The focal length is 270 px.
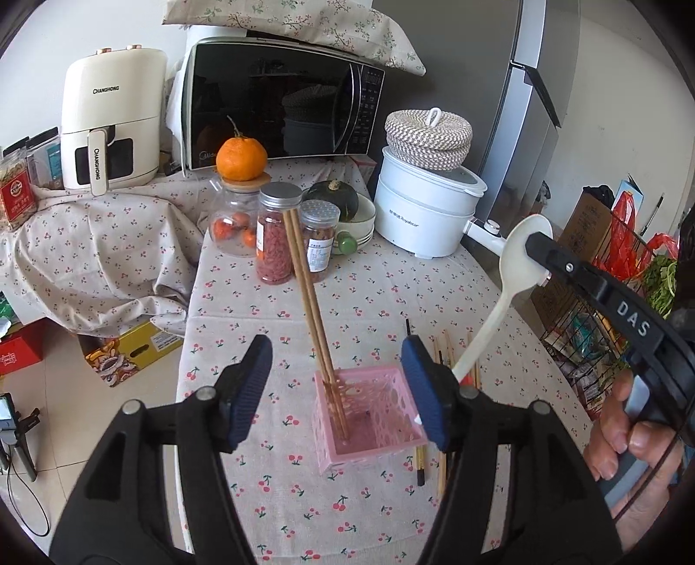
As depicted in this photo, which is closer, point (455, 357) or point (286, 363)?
point (286, 363)

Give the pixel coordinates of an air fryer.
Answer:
(111, 126)

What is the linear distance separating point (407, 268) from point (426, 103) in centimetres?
51.3

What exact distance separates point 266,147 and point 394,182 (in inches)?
10.45

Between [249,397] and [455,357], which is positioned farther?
[455,357]

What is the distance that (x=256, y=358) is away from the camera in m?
0.095

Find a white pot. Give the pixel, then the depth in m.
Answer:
(428,213), 0.464 m

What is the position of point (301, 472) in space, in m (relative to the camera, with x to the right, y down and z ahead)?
(-0.034, 0.196, 0.209)

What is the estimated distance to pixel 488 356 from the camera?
1.184 ft

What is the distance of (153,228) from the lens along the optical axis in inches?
16.35

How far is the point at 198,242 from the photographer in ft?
1.678

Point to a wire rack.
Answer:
(585,326)

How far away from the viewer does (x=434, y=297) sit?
0.452 metres

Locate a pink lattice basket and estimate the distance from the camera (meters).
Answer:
(391, 448), 0.158 meters

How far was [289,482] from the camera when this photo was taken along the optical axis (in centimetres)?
19.7

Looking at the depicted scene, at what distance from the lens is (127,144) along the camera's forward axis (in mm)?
336

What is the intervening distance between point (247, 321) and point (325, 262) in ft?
0.479

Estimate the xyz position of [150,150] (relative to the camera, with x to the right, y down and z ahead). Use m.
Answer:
(-0.369, -0.245, 0.396)

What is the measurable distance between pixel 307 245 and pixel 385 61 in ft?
1.583

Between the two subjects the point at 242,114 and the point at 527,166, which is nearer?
the point at 242,114

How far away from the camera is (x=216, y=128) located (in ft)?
1.293

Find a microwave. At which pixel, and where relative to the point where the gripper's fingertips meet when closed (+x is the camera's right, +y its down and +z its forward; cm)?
[278,104], offset (-11.2, -36.4, 30.9)

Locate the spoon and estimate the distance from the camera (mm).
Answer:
(513, 269), 152 mm
